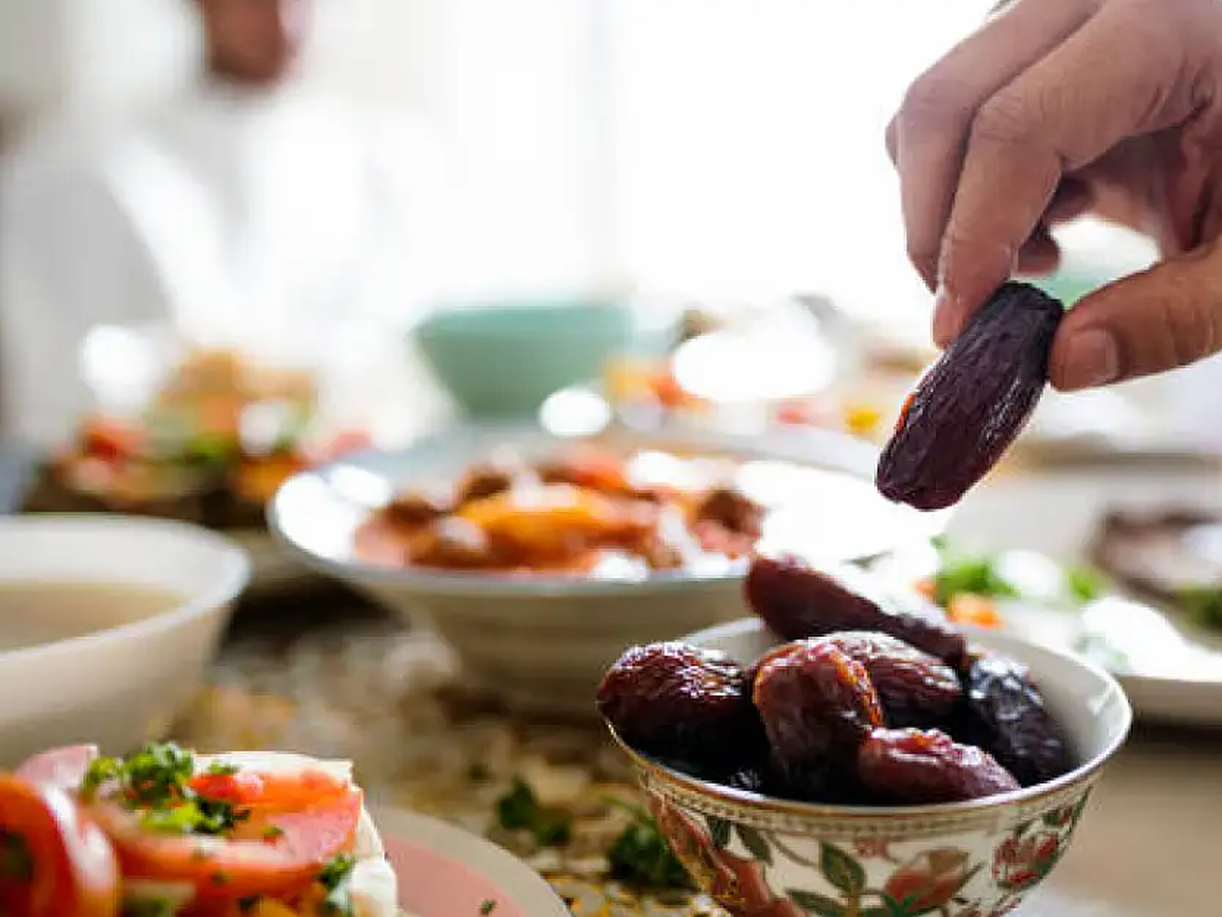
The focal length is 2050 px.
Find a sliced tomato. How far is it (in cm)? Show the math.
Pixel: (254, 842)
Opposite edges: (121, 856), (358, 816)
Span in pixels = √((358 - 121)² + (856 - 816)²) = 240 px
Physical span ≈ 5.7 cm
Depth = focal length × physical span / span in pixels = 2050 × 5.7 / 240 = 48.7 cm
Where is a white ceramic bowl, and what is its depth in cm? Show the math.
Pixel: (583, 612)
Opposite edges: (280, 540), (941, 520)
Span in pixels = √((941 - 280)² + (540 - 520)²) = 661 px
Physical span ≈ 21.2 cm
Depth = focal length × physical span / span in pixels = 2050 × 21.2 / 661 = 65.7 cm
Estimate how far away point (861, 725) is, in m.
0.498
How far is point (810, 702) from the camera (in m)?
0.497
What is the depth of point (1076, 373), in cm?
56.8
